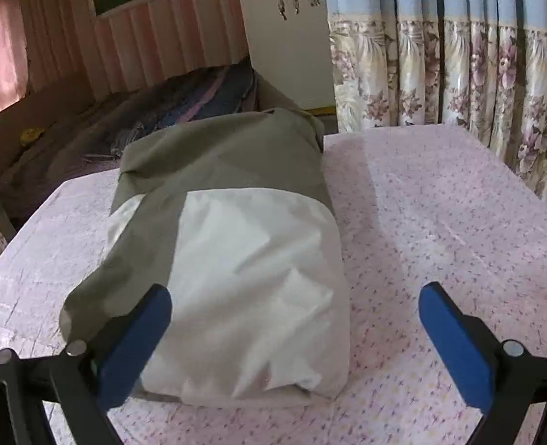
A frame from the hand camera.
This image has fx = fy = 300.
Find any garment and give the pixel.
column 244, row 247
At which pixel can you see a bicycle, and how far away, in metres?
I'd need a view that shows the bicycle, and this one doesn't.
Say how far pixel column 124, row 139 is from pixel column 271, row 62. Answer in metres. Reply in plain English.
The direct distance between pixel column 124, row 139 and pixel column 271, row 62 works out to 1.54 m.
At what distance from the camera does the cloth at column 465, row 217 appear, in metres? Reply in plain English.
Relative to the camera, the cloth at column 465, row 217 sits at a depth of 0.32 m.
